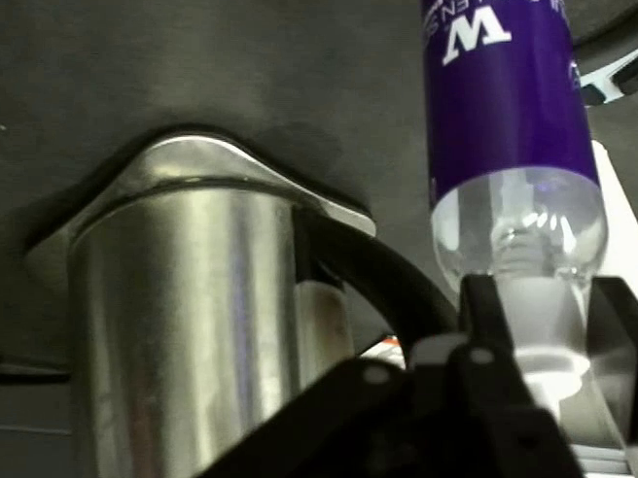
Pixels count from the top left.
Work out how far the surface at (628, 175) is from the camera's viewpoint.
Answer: 46.1cm.
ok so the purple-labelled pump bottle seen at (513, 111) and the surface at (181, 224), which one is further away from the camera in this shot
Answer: The surface at (181, 224).
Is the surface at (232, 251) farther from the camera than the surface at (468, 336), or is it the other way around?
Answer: The surface at (232, 251).
